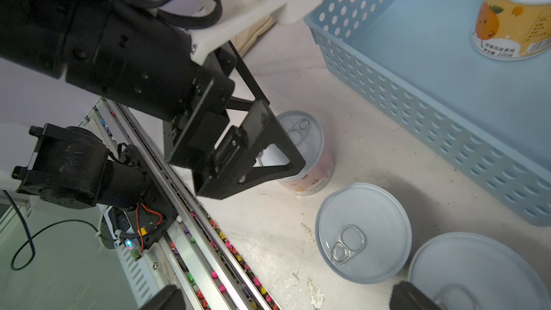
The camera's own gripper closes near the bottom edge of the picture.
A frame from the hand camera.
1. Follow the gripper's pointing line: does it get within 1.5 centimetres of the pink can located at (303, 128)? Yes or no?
no
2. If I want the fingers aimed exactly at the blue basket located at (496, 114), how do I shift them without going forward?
right: 21.1 centimetres / up: 3.4 centimetres
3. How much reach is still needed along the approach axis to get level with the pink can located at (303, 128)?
approx. 16.6 centimetres
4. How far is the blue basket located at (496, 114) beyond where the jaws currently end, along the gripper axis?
approx. 16.1 centimetres
